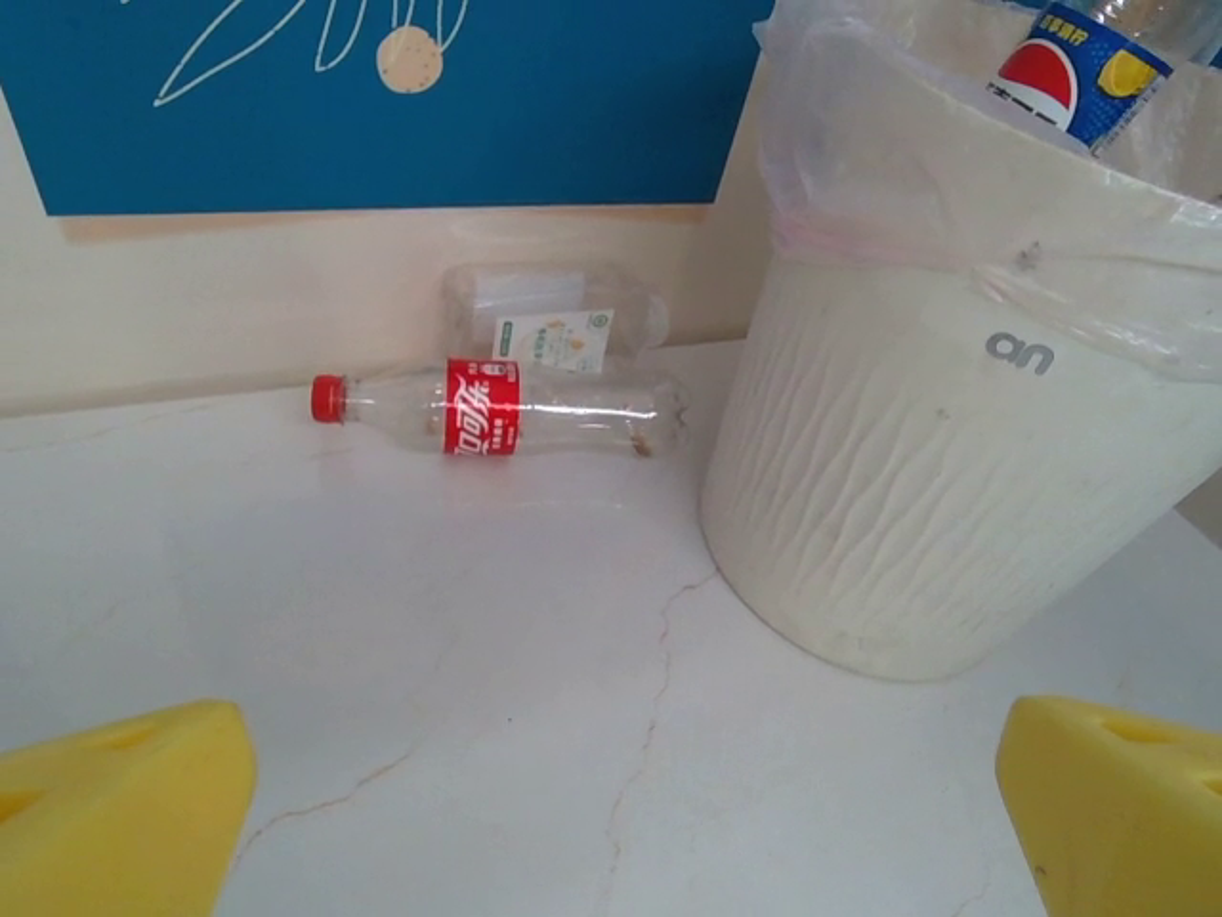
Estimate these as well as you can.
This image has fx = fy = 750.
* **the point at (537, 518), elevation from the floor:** 0.0 inches
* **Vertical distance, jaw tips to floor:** 10.8 inches
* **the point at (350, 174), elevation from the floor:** 5.8 inches
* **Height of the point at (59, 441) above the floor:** 0.0 inches
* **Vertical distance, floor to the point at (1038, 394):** 8.5 inches
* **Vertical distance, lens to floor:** 14.3 inches
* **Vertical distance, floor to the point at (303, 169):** 5.9 inches
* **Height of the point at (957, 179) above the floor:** 10.9 inches
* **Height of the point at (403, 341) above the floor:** 0.9 inches
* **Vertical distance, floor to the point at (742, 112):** 7.6 inches
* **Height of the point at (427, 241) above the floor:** 4.0 inches
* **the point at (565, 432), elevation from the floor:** 0.9 inches
